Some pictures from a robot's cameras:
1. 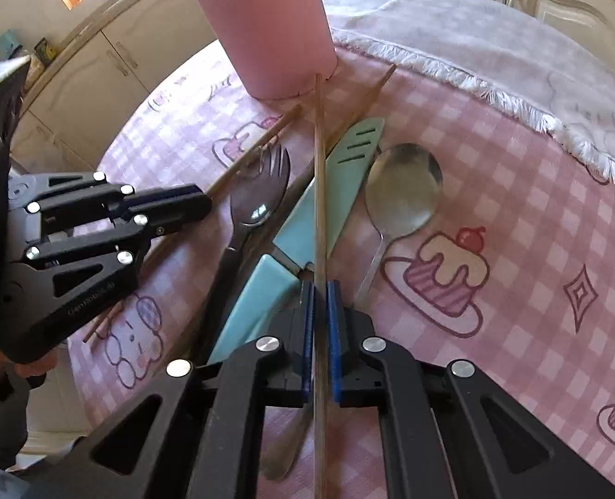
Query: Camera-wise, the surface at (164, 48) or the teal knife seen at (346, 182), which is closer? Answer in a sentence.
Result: The closer one is the teal knife seen at (346, 182).
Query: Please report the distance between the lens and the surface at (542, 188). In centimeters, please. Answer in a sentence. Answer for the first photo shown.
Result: I'd estimate 11.6 cm.
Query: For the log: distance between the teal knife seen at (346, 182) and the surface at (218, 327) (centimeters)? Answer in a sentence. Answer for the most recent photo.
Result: The distance is about 10.0 cm.
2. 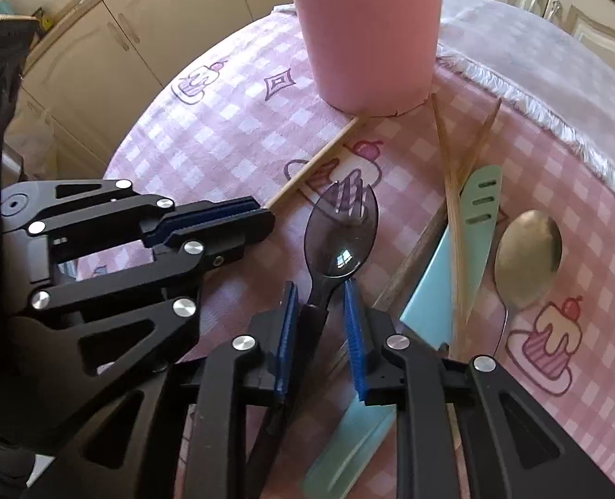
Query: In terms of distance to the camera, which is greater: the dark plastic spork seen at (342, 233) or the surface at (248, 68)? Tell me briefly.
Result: the surface at (248, 68)
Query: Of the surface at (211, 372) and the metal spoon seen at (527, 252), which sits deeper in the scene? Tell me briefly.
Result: The metal spoon seen at (527, 252), I'd say.
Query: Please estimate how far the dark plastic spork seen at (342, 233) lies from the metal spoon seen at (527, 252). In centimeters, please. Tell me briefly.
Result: About 9.2 cm apart.
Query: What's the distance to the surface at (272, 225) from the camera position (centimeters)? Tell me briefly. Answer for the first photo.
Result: 15.0 cm or so.
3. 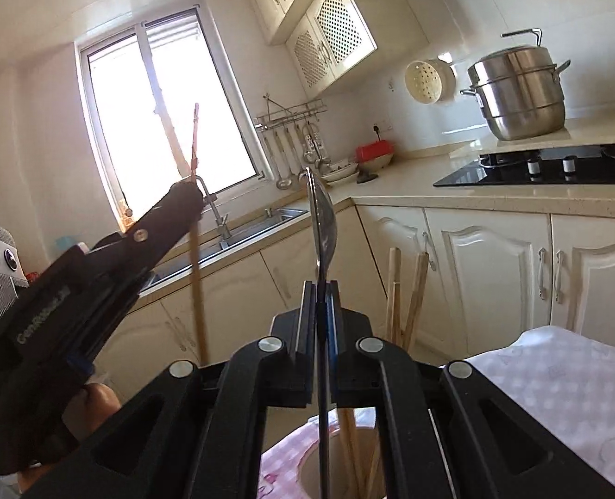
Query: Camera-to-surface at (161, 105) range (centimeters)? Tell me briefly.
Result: Close to 138.0 cm.
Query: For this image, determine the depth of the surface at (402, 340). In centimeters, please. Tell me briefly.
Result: Around 16.5 cm.
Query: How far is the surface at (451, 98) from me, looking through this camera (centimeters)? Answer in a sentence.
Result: The surface at (451, 98) sits about 104.9 cm away.
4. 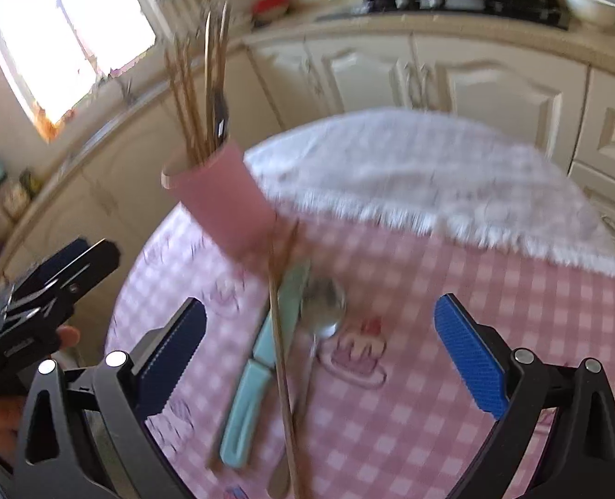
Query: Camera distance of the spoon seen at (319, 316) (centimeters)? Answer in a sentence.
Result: The camera is 22.5 cm from the spoon seen at (319, 316).
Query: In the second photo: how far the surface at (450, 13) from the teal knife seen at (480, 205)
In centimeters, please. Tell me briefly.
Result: Just about 20.5 cm.
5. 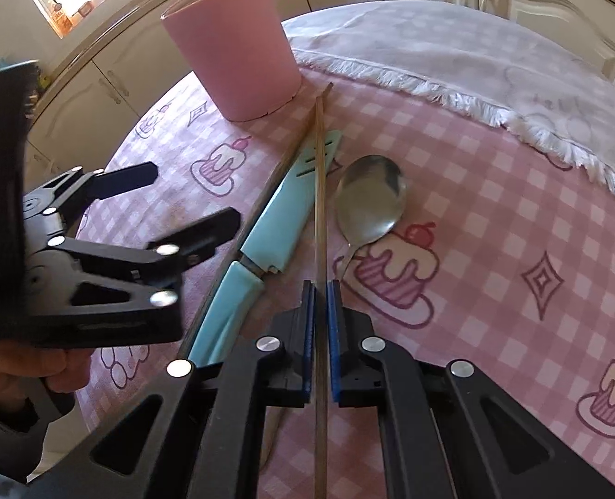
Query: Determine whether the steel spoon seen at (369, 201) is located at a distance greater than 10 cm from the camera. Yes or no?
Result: Yes.
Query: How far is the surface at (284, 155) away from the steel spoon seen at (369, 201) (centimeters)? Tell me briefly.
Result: Roughly 7.3 cm in a straight line.
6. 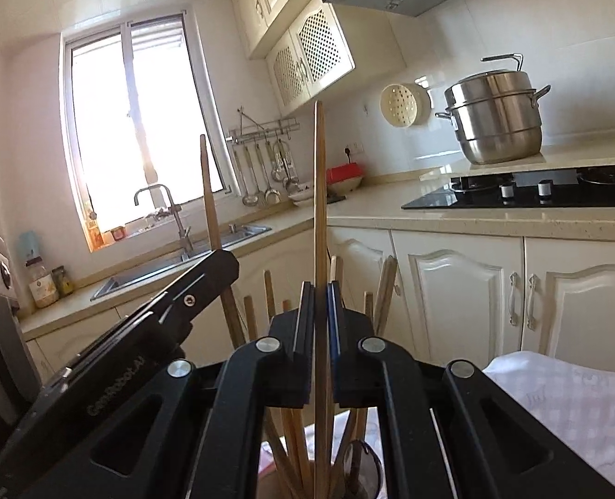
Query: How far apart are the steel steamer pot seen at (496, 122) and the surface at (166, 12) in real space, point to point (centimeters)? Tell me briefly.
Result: Somewhere around 199.5 cm.
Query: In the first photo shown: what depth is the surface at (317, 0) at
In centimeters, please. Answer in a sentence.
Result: It's about 13.2 cm away.
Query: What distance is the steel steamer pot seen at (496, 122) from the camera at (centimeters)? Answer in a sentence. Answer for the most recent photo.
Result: I'd estimate 56.5 cm.
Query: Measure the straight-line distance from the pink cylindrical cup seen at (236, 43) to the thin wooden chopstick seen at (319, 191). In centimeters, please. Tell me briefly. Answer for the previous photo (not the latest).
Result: Roughly 11.7 cm.
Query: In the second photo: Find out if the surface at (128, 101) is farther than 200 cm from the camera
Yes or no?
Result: No.
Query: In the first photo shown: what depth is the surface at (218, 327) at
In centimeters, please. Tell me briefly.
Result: About 13.6 cm.
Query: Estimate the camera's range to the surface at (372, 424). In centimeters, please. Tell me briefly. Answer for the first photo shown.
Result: About 10.7 cm from the camera.
